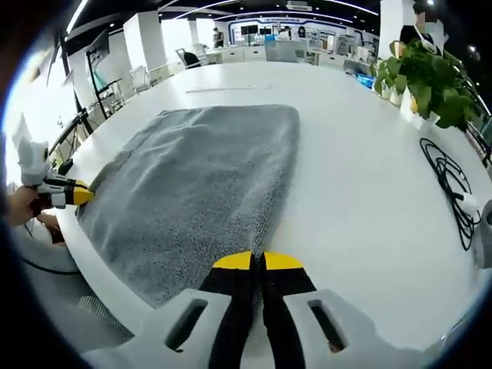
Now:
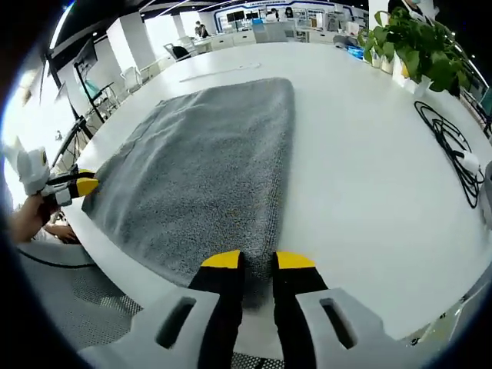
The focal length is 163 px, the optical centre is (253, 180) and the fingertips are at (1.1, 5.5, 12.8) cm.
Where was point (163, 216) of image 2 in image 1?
[150, 244]
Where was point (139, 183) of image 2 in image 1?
[130, 201]
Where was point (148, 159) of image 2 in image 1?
[141, 176]
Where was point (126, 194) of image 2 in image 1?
[116, 209]
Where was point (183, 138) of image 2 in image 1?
[179, 160]
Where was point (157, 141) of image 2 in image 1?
[152, 157]
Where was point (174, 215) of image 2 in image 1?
[162, 246]
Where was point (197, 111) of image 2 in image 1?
[196, 131]
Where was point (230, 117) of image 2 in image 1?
[231, 144]
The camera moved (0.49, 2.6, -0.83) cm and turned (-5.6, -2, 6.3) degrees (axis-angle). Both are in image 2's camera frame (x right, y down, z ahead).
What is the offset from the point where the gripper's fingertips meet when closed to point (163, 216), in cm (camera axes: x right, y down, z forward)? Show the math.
Same point in image 1: (150, 244)
Lens distortion: too large to triangulate
Depth ≈ 15.7 cm
Right of the camera ≈ -10.0 cm
Down from the camera ≈ 4.0 cm
From the fingertips = (right, down, depth) − fingertips = (-10.0, 4.0, 15.7) − (1.1, 5.5, 12.8) = (-11.1, -1.5, 2.9) cm
Between the fingers? no
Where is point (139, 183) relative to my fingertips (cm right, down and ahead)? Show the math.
Same point in image 1: (130, 201)
Lens distortion: too large to triangulate
Depth ≈ 19.0 cm
Right of the camera ≈ -16.2 cm
Down from the camera ≈ 0.4 cm
From the fingertips = (right, down, depth) − fingertips = (-16.2, 0.4, 19.0) − (1.1, 5.5, 12.8) = (-17.3, -5.1, 6.2) cm
Between the fingers? no
